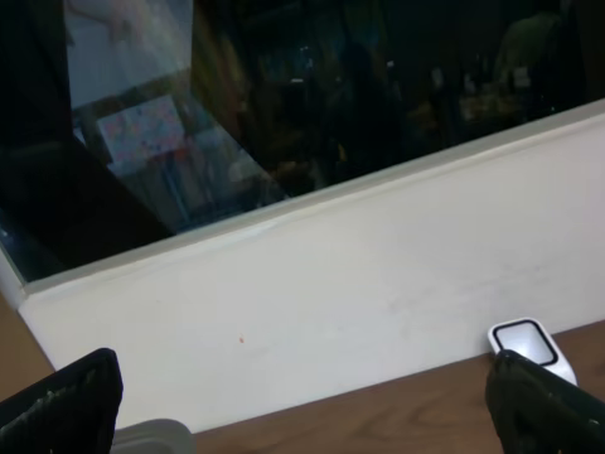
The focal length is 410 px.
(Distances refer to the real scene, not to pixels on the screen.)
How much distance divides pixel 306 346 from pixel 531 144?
499 millimetres

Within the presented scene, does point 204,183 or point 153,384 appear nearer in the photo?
point 204,183

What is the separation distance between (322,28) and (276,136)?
0.571 ft

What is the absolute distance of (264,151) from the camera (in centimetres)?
66.4

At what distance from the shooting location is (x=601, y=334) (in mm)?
698

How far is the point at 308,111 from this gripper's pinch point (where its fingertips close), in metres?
0.592

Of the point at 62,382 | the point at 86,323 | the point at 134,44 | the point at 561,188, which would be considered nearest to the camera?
the point at 62,382

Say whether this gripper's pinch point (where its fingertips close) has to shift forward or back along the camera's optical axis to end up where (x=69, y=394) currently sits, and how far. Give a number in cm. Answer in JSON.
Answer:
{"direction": "back", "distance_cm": 1.9}

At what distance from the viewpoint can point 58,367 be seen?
0.742m

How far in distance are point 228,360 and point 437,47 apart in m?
0.630

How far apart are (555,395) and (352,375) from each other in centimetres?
73.1

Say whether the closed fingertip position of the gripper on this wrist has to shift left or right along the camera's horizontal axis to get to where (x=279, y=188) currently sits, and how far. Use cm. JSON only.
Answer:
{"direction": "left", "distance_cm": 3.7}

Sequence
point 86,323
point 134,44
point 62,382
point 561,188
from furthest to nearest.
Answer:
point 86,323
point 561,188
point 134,44
point 62,382

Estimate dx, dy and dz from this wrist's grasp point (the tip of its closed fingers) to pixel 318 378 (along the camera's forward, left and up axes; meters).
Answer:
(0.664, -0.031, -0.248)

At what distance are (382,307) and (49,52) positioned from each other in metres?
0.666

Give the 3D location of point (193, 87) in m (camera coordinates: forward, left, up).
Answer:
(0.629, 0.168, 0.215)

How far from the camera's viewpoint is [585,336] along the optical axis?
70.6 cm

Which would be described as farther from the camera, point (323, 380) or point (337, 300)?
point (323, 380)

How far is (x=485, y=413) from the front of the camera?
63.4 centimetres

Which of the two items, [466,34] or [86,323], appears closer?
[466,34]

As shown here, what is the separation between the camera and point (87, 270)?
0.706 metres

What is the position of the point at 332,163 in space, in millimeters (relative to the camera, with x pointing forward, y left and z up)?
(672, -48, 104)

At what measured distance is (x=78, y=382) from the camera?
0.260 feet

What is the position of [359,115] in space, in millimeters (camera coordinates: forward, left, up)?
(650, -91, 177)

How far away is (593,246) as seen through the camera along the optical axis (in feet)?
2.248

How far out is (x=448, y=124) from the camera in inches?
25.88

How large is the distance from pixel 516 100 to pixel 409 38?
0.656 ft
